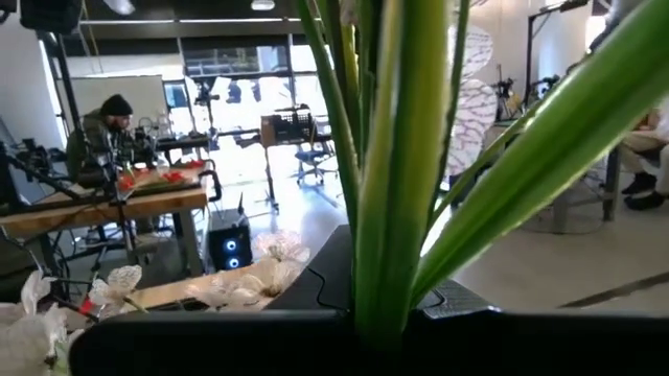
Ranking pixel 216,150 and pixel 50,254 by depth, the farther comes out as pixel 216,150.
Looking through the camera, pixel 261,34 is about 4.56m away.
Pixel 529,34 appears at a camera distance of 3.57m.
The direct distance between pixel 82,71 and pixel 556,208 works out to 5.31m.
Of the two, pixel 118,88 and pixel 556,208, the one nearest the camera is pixel 556,208.
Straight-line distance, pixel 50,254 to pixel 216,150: 3.03m.
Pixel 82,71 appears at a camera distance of 4.07m.
